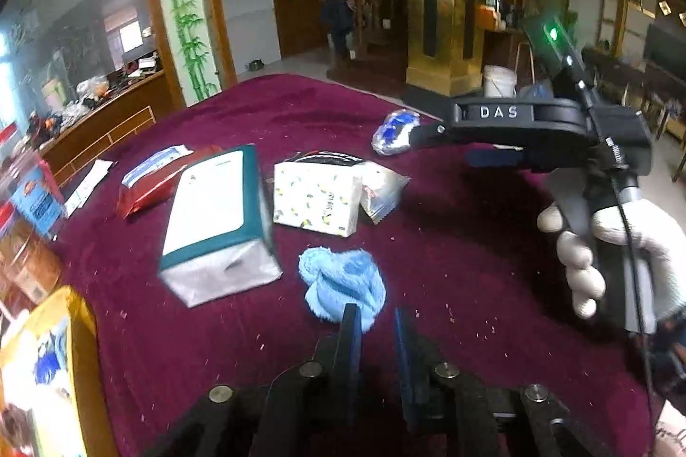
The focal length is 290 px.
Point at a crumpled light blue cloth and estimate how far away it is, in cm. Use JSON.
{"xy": [343, 282], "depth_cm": 14.3}
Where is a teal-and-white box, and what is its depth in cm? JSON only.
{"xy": [216, 218], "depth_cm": 19.1}
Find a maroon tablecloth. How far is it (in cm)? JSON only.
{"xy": [456, 251], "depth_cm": 23.3}
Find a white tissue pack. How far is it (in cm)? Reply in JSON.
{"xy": [316, 203], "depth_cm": 23.2}
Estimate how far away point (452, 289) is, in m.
0.208
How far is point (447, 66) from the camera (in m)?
1.814
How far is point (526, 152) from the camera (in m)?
0.226
